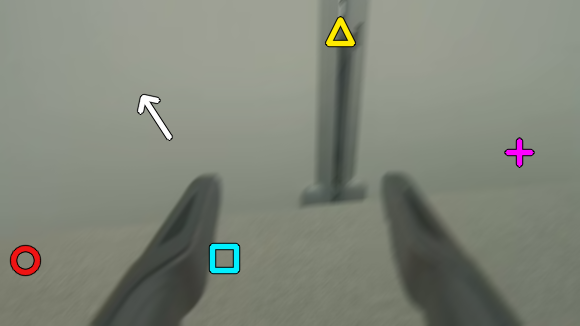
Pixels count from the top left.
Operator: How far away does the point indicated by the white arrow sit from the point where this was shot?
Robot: 600 mm
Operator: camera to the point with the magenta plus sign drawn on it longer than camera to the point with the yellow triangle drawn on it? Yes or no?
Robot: yes
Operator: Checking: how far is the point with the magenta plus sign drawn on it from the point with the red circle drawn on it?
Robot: 749 mm
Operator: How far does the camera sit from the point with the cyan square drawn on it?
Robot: 325 mm
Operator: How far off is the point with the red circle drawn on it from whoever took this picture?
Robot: 334 mm
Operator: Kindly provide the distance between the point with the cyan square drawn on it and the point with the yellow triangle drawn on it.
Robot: 417 mm
